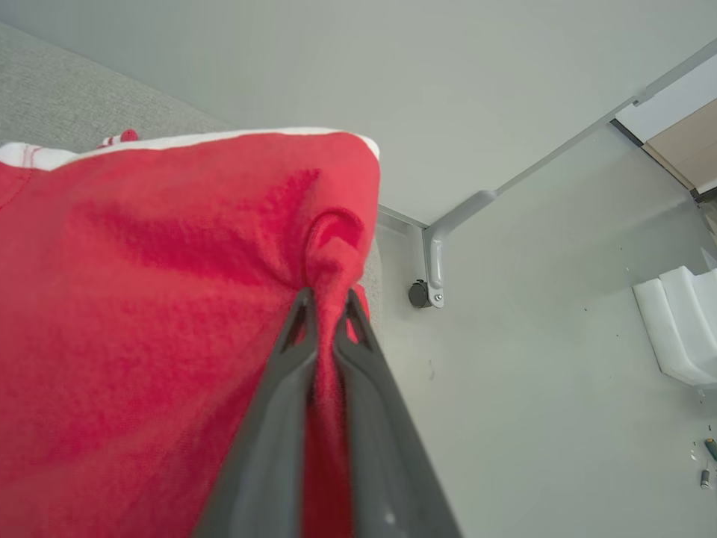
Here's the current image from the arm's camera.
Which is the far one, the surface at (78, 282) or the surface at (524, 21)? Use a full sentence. When the surface at (78, 282) and the surface at (524, 21) are compared by camera distance, the farther is the surface at (524, 21).
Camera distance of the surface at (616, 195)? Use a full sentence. From the viewpoint of this photo, the surface at (616, 195) is 199.4 cm away.
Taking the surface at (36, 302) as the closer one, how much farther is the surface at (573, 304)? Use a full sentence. The surface at (573, 304) is more remote from the camera than the surface at (36, 302) by 118.5 cm.
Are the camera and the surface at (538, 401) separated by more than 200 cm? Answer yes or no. no
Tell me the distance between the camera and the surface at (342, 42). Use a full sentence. The surface at (342, 42) appears at a camera distance of 52.0 cm.
